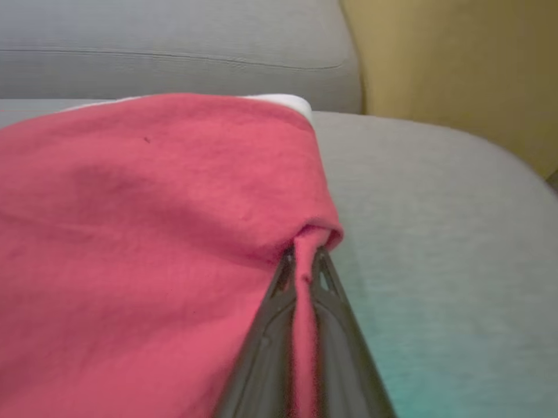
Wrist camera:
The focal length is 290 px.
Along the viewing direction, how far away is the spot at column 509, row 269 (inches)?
6.0 inches.
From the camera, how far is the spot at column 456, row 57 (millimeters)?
305 millimeters.
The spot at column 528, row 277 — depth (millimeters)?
150 millimeters.
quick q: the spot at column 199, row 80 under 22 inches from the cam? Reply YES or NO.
YES.
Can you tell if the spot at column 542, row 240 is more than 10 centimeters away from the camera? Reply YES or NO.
YES.
